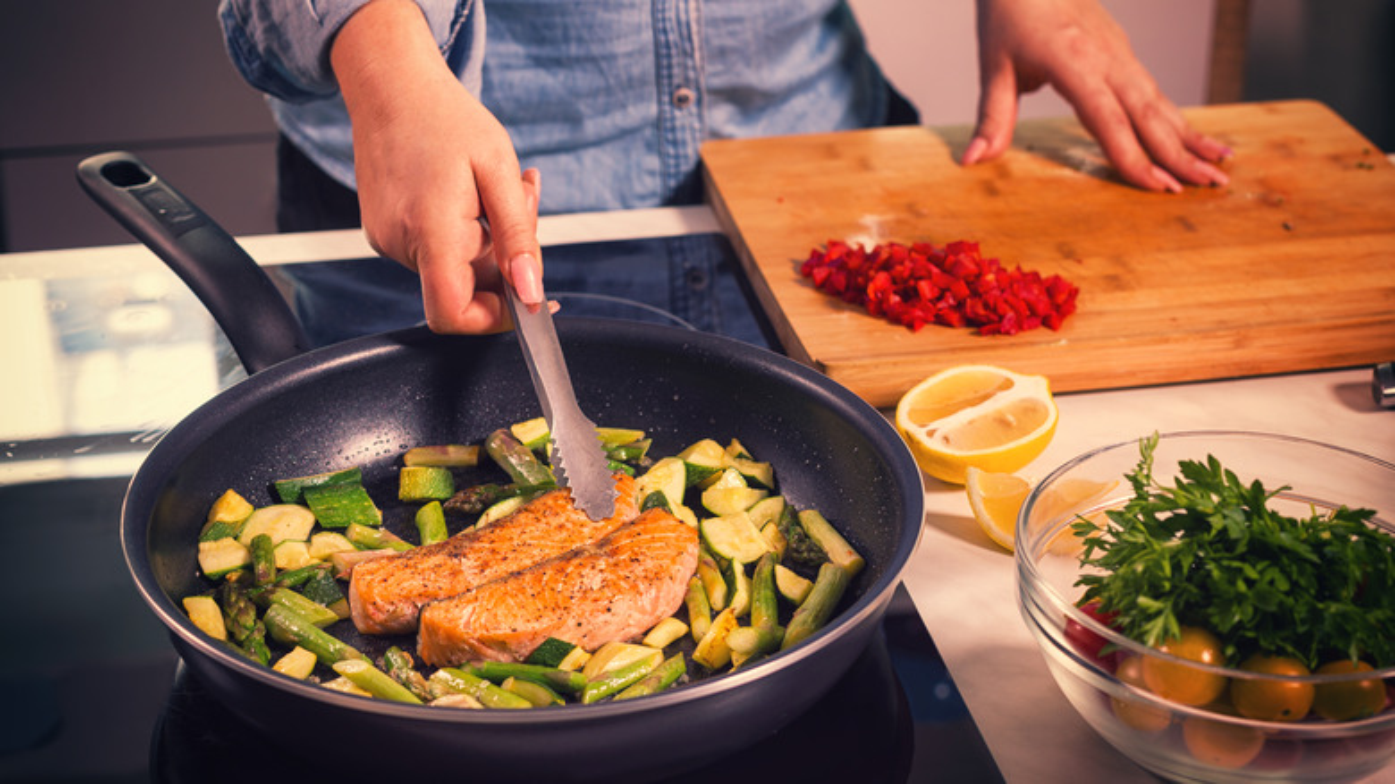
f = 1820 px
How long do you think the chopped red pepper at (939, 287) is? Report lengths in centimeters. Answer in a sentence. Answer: The real-world length of the chopped red pepper at (939, 287) comes to approximately 12.6 centimeters.
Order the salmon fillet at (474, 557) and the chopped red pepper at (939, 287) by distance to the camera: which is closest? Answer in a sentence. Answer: In the comparison between the salmon fillet at (474, 557) and the chopped red pepper at (939, 287), the closer to the camera is the salmon fillet.
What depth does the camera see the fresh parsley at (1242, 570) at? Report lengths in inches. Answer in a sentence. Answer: The fresh parsley at (1242, 570) has a depth from the camera of 22.1 inches.
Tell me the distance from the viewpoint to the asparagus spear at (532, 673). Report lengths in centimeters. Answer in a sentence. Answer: In camera coordinates, the asparagus spear at (532, 673) has a depth of 64.1 centimeters.
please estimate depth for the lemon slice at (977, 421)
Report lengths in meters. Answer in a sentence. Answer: The estimated depth of the lemon slice at (977, 421) from the camera is 0.748 meters.
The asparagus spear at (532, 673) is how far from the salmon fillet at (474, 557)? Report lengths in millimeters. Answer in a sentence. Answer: The real-world distance between the salmon fillet at (474, 557) and the asparagus spear at (532, 673) is approximately 68 millimeters.
